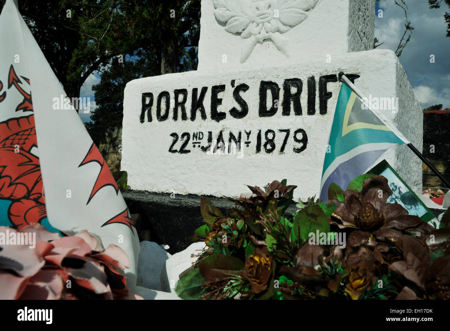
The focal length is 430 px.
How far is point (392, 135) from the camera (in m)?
0.77
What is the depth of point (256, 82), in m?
1.07
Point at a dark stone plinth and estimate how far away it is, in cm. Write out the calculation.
Pixel: (172, 216)
Edges: (131, 213), (295, 210)
Size in the image = √((295 - 131)² + (213 - 210)²) = 164 px
True size ≈ 39.2 cm
Depth = focal length × true size / size in the image = 430 × 39.2 / 164 = 102.8 cm
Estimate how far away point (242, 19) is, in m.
1.13
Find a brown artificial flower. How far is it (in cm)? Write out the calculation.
Pixel: (376, 212)
Edges: (331, 200), (430, 229)
Size in the image = √((430 - 331)² + (229 - 200)²) = 103 px
True size ≈ 14.4 cm
Depth = focal length × true size / size in the image = 430 × 14.4 / 103 = 60.1 cm
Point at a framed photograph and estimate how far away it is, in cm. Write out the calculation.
Pixel: (402, 192)
Edges: (377, 164), (428, 221)
Size in the image = √((428 - 377)² + (221 - 164)²) = 76 px
True size ≈ 12.3 cm
Depth = focal length × true size / size in the image = 430 × 12.3 / 76 = 69.6 cm
